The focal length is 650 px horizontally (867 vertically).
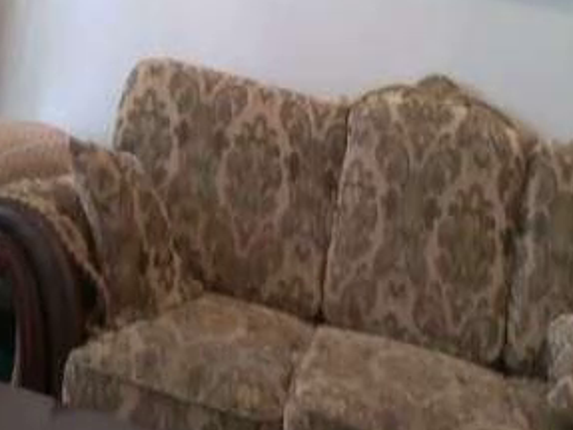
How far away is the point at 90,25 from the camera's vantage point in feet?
8.039

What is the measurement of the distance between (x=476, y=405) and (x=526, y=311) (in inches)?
18.05

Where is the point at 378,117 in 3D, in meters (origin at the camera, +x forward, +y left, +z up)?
(2.054, -0.280, 0.225)

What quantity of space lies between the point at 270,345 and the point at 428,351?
48.8 cm

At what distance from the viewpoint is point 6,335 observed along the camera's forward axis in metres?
1.636

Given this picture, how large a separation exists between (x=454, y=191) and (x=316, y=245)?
1.404ft

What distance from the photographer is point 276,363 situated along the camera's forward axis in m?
1.620

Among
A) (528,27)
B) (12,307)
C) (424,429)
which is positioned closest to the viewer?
(424,429)

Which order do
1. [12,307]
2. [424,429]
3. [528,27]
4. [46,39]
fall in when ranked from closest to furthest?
[424,429] < [12,307] < [528,27] < [46,39]

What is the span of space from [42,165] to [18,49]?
67.9 cm

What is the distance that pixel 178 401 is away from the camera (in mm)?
1459

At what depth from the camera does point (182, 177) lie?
2.077 meters

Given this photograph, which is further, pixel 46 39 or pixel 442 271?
pixel 46 39

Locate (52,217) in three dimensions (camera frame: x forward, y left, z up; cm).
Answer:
(158.1, 58.4, -0.4)

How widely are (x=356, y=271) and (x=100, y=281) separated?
0.782m

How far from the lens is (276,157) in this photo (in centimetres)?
206.2

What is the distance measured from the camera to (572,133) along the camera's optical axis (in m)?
2.210

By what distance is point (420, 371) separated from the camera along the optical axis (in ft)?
5.561

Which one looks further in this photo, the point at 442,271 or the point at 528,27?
the point at 528,27

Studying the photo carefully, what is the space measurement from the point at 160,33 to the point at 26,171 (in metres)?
0.688

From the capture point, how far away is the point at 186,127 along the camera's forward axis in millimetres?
2094

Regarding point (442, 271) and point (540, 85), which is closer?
point (442, 271)

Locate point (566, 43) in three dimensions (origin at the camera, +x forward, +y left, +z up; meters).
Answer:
(2.201, -0.904, 0.416)
